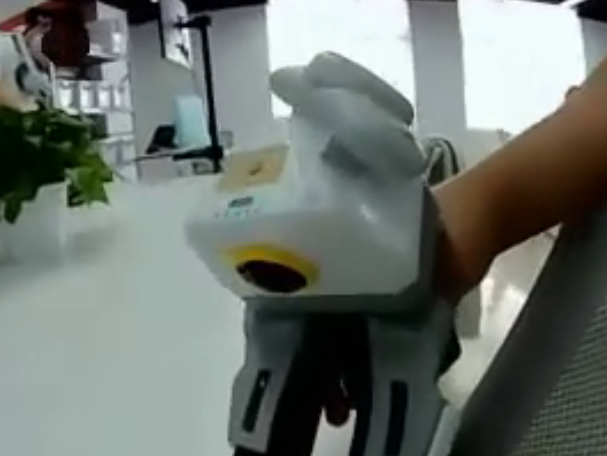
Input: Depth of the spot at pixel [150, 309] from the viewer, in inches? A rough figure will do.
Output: 20 in
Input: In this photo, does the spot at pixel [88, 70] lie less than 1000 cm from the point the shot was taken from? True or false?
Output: True
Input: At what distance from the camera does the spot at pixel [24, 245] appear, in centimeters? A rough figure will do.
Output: 73 cm
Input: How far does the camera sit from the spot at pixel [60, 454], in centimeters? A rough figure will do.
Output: 26 cm
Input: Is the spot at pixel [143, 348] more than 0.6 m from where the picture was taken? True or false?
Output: False
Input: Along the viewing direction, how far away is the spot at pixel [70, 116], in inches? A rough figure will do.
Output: 31 in
